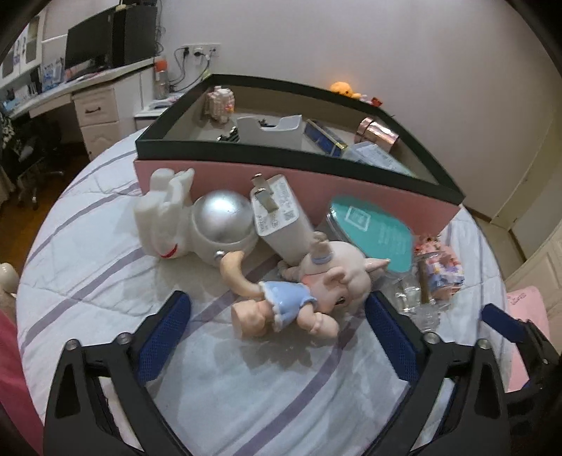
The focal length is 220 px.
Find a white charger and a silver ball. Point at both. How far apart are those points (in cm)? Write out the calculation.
White charger: at (281, 222), depth ≈ 10.5 cm
Silver ball: at (223, 216), depth ≈ 11.0 cm
Difference in the image plane ≈ 3.0 cm
Depth difference = 11.0 − 10.5 = 0.5 cm
Total distance = √(difference in the image plane² + depth difference²) = √(3.0² + 0.5²) = 3.0 cm
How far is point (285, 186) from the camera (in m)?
0.118
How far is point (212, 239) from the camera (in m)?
0.106
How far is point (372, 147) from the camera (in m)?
0.207
